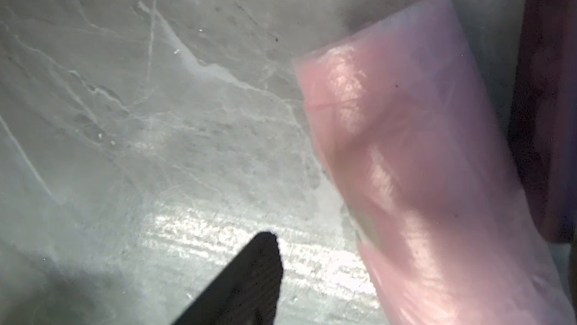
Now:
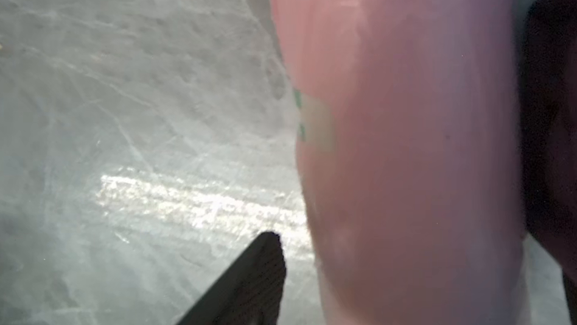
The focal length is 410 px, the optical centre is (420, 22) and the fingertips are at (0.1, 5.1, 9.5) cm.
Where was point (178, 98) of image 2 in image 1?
[239, 186]
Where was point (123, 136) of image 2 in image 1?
[197, 215]
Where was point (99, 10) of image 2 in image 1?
[185, 117]
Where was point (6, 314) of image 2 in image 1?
out of view
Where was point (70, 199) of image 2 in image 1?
[154, 263]
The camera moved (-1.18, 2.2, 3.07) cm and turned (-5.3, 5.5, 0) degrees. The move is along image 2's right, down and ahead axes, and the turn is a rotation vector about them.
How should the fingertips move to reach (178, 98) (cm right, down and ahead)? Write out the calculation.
Same point in image 1: (239, 186)
Lens distortion: small, but non-square pixels can throw off triangulation
Depth ≈ 11.8 cm
Right of the camera ≈ -7.0 cm
Down from the camera ≈ 2.0 cm
From the fingertips = (right, down, depth) - fingertips = (-7.0, 2.0, 11.8) - (0.1, 5.1, 9.5) = (-7.1, -3.1, 2.3) cm
If I closed now, would that point be between the fingertips? no
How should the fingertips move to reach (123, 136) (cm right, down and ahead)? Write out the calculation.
Same point in image 1: (197, 215)
Lens distortion: small, but non-square pixels can throw off triangulation
Depth ≈ 11.9 cm
Right of the camera ≈ -8.6 cm
Down from the camera ≈ 3.1 cm
From the fingertips = (right, down, depth) - fingertips = (-8.6, 3.1, 11.9) - (0.1, 5.1, 9.5) = (-8.7, -2.0, 2.4) cm
If I closed now, would that point be between the fingertips? no
